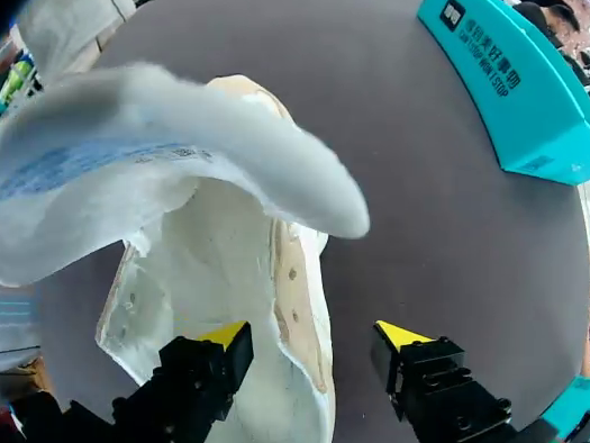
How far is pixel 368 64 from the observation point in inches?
9.14

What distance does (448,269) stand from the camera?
17.6cm

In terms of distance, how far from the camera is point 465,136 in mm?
211

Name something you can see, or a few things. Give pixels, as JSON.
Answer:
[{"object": "shoe", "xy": [274, 298]}, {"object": "tongue", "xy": [162, 129]}]

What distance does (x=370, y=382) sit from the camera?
0.154m

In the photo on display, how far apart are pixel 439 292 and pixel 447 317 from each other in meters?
0.026

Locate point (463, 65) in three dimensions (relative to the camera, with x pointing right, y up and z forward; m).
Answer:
(0.236, 0.235, 0.222)

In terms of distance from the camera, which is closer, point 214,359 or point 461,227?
point 214,359

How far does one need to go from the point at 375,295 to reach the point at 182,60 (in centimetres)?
35.7

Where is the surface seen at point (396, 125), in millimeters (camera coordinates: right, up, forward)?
(100, 99, 209)

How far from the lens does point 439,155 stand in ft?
0.664

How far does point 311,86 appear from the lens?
0.722 feet

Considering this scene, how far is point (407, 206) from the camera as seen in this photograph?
18.9 centimetres

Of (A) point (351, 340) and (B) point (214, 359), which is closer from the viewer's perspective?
(B) point (214, 359)

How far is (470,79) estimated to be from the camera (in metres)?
0.218

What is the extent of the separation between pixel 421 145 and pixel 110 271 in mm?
330

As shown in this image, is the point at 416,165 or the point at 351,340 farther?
the point at 416,165
